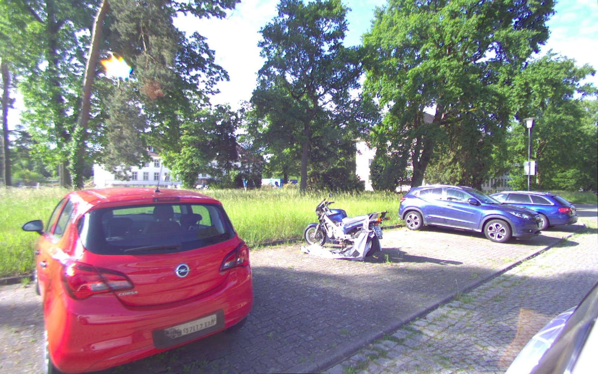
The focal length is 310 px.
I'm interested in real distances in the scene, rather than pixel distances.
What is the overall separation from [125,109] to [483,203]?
1826 cm

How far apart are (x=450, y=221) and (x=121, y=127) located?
1839 centimetres

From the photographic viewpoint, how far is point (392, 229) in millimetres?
10711

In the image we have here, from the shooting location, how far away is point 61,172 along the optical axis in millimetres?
23791

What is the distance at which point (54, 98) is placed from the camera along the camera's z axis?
70.0 ft

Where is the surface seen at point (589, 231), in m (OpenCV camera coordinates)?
(11.22, 1.76, 11.77)

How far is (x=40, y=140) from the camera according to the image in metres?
22.3

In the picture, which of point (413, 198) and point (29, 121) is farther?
point (29, 121)

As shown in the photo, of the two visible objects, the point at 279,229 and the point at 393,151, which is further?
the point at 393,151

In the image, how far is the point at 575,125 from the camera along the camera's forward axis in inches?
1904

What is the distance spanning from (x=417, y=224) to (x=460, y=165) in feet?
130

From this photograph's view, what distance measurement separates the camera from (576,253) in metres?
7.50

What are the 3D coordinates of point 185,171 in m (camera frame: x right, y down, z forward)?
(-16.61, -1.73, 46.79)

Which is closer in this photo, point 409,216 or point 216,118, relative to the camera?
point 409,216

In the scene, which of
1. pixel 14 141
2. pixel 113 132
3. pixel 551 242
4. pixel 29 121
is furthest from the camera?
pixel 14 141

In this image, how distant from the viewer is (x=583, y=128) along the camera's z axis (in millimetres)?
48795

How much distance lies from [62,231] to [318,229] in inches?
201

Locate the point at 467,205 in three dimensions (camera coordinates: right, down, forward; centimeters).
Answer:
(538, 68, 965)

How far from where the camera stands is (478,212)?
9416mm

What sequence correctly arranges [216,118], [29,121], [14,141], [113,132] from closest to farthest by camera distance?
1. [113,132]
2. [29,121]
3. [14,141]
4. [216,118]

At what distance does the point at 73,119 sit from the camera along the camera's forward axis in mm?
24169

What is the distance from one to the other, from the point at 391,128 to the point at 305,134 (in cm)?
1784

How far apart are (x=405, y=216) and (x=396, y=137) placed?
22.8m
